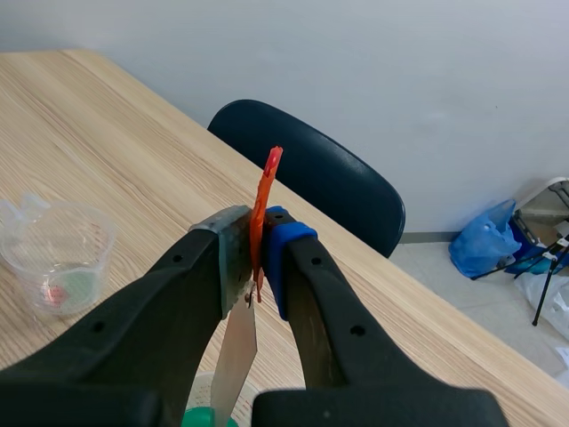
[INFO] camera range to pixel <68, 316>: 35 cm
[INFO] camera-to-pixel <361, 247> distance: 58 cm
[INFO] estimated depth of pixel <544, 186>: 173 cm
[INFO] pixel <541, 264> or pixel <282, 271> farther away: pixel <541, 264>
